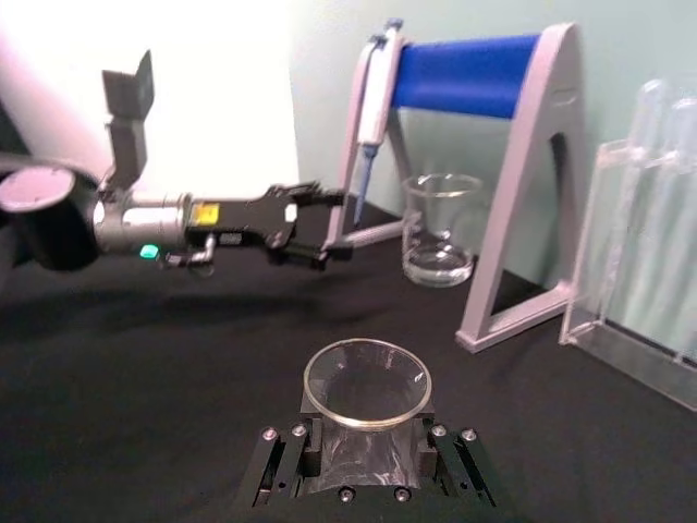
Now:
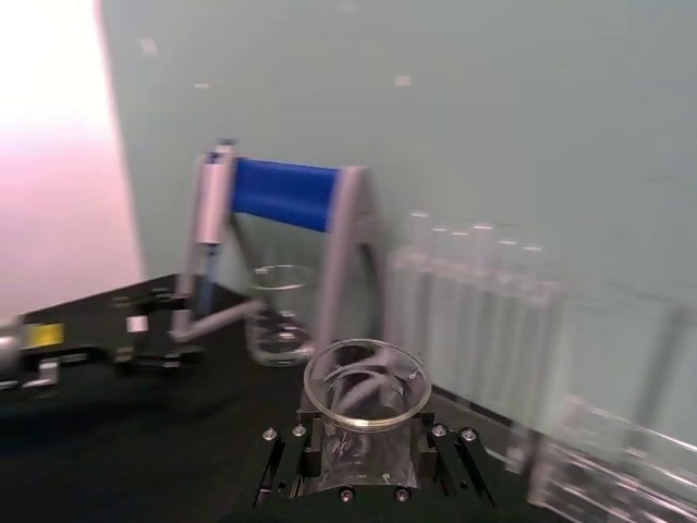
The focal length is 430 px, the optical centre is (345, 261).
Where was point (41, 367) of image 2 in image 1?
[204, 244]
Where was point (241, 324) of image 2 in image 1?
[394, 239]
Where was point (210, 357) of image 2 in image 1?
[360, 269]
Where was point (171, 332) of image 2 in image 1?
[323, 243]
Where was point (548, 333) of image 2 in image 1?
out of view
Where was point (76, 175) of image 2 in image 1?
[245, 93]
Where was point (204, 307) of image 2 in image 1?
[357, 218]
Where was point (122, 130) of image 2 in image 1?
[287, 46]
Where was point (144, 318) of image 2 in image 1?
[299, 208]
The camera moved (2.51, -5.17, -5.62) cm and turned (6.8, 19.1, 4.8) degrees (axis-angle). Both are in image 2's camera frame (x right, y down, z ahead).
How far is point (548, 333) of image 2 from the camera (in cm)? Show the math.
Match in image 1: out of view, so can't triangulate
Depth by eye ≈ 41.7 cm
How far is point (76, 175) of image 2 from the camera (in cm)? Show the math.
Match in image 1: (245, 93)
Lens distortion: small
Corrected for the turn = (245, 93) rotated by (-6.8, -19.1, -4.8) degrees = (68, 145)
Shift in y = 145 - 175 = -30 px
Pixels from centre = 145 - 261 = -116 px
Depth = (focal length × move down - pixels from centre × move ahead) / shift = (430 × (-5.17) - (-116) × (-5.62)) / (-30) = (-2223.1 - 651.92) / (-30) = -2875.02 / (-30) = 95.8 cm
